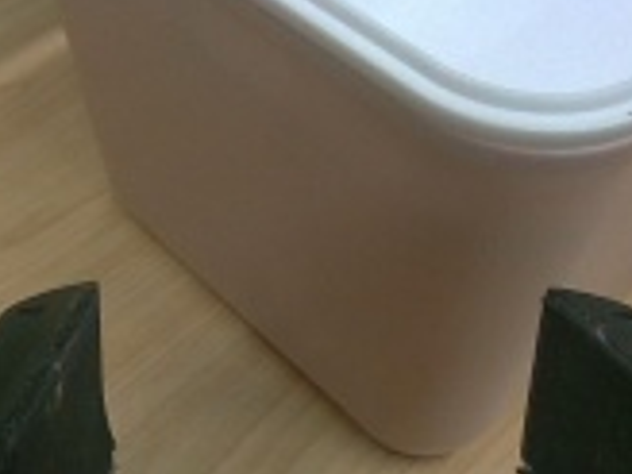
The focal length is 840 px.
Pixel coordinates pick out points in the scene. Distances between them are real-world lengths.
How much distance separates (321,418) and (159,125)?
91 mm

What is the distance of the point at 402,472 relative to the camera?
0.222 m

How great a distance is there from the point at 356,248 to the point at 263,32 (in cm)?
4.7

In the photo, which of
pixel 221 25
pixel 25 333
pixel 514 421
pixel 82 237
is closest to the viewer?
pixel 25 333

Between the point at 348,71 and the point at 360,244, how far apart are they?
43 mm

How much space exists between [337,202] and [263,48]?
1.30 inches

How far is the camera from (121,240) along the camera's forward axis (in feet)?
0.872

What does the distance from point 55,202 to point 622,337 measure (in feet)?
0.719

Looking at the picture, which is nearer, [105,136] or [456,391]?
[456,391]

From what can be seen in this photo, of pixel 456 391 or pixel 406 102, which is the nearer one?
pixel 406 102

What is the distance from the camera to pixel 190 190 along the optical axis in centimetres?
21.6

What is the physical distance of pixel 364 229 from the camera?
0.162 meters

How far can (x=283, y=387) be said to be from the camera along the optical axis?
236 millimetres

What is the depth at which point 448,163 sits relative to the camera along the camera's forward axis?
13.2 cm

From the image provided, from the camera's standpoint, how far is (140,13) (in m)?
0.179

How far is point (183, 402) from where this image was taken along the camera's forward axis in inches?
9.14

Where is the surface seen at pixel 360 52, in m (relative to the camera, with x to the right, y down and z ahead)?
(0.006, -0.028, 0.131)

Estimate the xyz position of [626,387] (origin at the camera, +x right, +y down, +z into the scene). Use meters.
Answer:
(0.031, 0.015, 0.086)

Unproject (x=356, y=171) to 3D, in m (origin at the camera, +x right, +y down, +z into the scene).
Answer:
(0.007, -0.011, 0.152)

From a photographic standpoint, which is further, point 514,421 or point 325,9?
point 514,421

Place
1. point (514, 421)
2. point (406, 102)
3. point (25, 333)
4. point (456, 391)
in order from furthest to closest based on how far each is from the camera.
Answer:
1. point (514, 421)
2. point (456, 391)
3. point (406, 102)
4. point (25, 333)

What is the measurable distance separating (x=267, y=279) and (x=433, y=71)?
0.097m

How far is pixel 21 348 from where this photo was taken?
0.279 ft
